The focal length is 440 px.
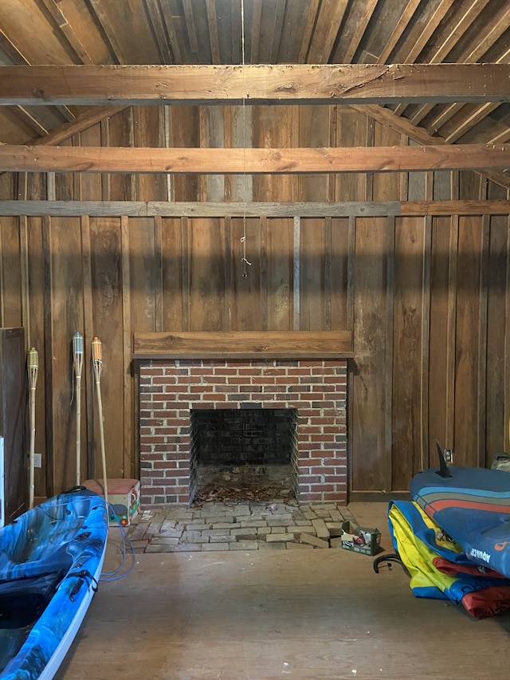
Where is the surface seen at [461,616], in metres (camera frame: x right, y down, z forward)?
(1.12, 1.50, 2.40)

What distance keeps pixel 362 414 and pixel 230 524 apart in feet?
4.81

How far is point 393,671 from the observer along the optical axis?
2031 mm

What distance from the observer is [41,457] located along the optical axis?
12.5 feet

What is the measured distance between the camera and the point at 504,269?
3898mm

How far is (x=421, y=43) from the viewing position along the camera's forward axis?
9.31 feet

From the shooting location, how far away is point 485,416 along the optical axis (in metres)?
3.93

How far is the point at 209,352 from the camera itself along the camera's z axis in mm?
3748

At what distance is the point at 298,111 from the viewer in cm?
382

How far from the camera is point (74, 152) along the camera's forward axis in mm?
2725

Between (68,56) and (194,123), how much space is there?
1070 mm

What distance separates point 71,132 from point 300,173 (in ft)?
7.12

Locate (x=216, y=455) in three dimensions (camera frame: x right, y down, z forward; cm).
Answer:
(-39, 115, 441)

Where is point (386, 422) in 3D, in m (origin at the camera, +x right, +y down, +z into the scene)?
(1.17, 0.73, 3.91)

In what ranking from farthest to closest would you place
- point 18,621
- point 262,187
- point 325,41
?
point 262,187
point 325,41
point 18,621

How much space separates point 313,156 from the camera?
2.71m

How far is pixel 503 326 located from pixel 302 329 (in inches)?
70.3

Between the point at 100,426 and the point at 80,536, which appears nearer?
the point at 80,536

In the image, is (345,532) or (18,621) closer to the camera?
(18,621)

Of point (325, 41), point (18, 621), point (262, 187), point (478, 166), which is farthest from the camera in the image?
point (262, 187)

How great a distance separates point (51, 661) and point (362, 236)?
3497 millimetres

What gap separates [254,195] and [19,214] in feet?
6.54

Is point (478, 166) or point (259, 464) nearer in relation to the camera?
point (478, 166)
